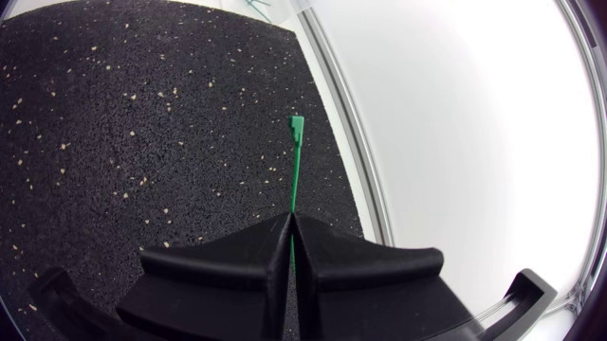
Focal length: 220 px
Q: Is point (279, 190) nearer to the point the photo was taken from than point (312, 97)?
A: yes
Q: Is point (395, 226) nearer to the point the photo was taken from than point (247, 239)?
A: no
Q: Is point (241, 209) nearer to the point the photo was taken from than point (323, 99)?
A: yes
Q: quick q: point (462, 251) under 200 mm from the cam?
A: no
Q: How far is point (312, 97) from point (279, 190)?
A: 213 mm
